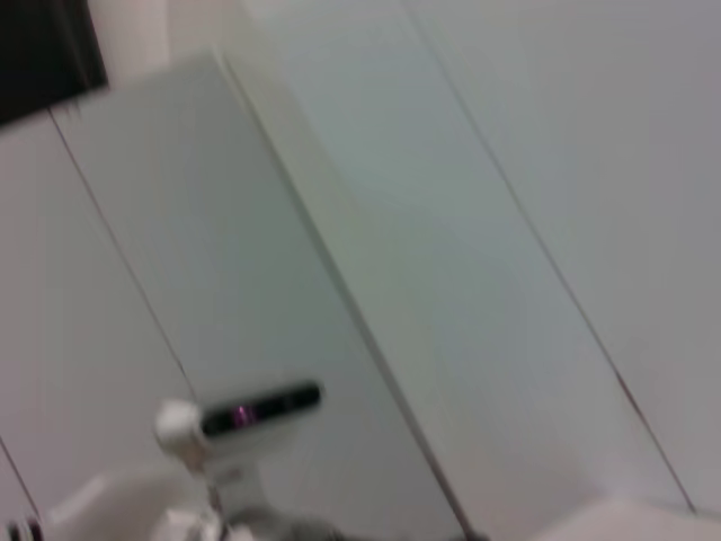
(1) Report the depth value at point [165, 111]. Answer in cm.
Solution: 122.2cm
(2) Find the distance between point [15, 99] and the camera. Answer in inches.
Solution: 124.9in
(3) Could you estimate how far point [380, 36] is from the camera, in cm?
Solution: 70.6cm
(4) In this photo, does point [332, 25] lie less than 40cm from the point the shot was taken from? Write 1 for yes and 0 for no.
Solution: 0
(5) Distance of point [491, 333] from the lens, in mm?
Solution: 805mm
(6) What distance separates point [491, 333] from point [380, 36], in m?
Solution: 0.356m
